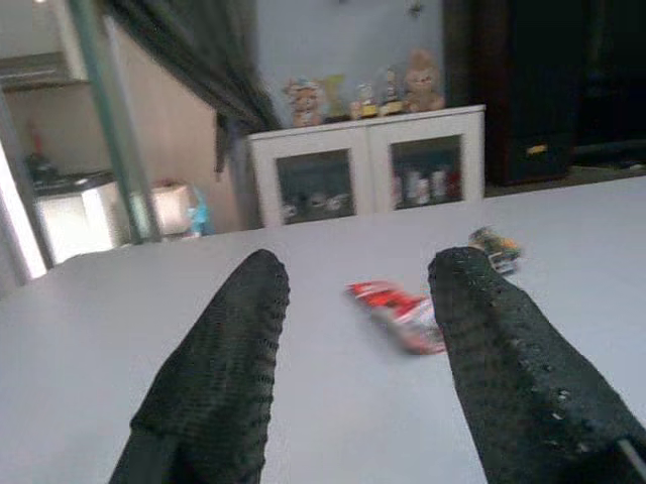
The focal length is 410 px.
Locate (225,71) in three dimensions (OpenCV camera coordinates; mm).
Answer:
(-314, -525, 1270)

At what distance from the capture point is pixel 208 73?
1268 mm

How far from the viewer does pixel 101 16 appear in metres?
1.240

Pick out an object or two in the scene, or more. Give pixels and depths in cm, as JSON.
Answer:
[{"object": "dark curtain", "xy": [192, 71], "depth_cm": 125.8}, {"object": "red wrapper", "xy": [398, 311], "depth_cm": 35.9}]

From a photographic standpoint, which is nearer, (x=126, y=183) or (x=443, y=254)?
(x=443, y=254)

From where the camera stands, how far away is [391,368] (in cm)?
30.5

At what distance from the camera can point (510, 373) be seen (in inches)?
2.49

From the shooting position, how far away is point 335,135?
3.741ft

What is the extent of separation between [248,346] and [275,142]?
43.21 inches

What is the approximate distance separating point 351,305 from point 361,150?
815 millimetres

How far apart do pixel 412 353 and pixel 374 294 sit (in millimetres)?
90

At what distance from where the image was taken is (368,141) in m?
1.156

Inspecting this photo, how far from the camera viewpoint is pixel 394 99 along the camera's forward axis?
1.372 m

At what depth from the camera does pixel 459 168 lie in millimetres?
1209

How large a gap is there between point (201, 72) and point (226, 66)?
0.080 meters

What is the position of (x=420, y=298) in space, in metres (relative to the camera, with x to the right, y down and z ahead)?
(0.089, 0.055, 0.392)

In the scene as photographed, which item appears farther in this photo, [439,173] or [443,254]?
[439,173]
